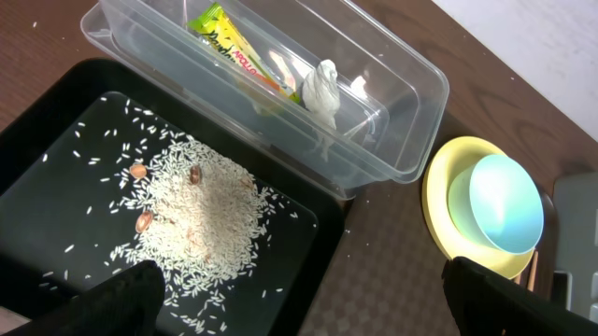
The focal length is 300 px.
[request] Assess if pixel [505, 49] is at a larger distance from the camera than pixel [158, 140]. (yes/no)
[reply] yes
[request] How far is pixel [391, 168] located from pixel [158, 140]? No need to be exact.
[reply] 21 cm
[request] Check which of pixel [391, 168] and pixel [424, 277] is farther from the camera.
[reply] pixel [424, 277]
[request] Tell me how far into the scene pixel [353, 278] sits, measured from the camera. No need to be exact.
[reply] 32 cm
